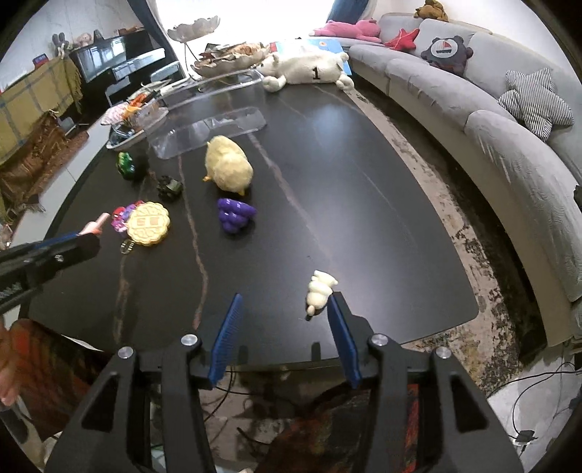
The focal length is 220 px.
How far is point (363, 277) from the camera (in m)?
0.19
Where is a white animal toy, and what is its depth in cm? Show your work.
Pixel: (320, 289)
Edges: (307, 314), (327, 273)
Apparent size = √((327 - 307)² + (314 - 273)²) = 46 px
Physical size ≈ 3.6 cm
Depth = focal length · physical size / apparent size = 220 · 3.6 / 46 = 17.2 cm
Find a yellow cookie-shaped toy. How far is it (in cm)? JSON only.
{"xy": [148, 224], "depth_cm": 23.3}
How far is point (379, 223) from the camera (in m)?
0.22
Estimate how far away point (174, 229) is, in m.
0.25
